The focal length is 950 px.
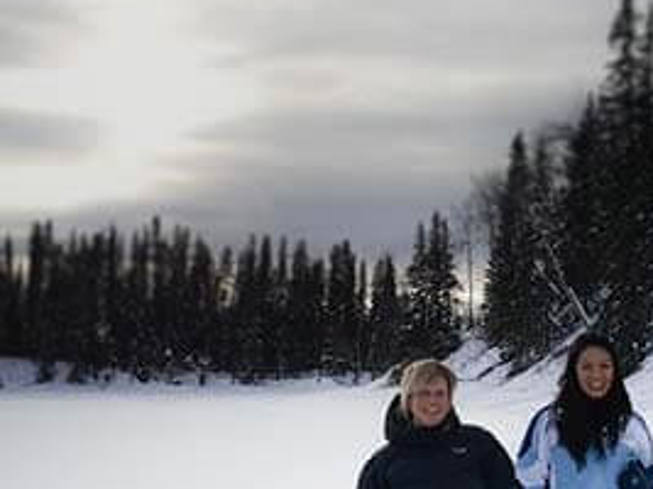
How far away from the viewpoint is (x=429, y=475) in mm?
3675

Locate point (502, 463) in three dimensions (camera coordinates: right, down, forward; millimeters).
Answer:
(693, 866, 3760)

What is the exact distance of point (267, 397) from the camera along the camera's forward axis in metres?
52.1

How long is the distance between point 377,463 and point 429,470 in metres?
0.24

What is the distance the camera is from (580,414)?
4.32 meters

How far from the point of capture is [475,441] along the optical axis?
12.3ft

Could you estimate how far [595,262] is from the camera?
38.9 metres

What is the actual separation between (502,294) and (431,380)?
4414 cm

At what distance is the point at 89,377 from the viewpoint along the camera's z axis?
76.7 m

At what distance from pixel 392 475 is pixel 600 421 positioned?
112cm

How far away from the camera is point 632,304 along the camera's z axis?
34864 mm

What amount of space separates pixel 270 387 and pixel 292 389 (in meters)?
5.41

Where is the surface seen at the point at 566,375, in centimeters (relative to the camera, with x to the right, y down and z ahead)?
(106, 59, 433)

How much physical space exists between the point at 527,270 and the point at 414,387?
39.9 meters

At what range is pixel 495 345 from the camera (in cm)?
5085

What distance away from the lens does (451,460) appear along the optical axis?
3.70 meters

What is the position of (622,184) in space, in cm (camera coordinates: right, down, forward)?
(1113, -212, 3803)

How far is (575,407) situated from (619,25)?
43.0m
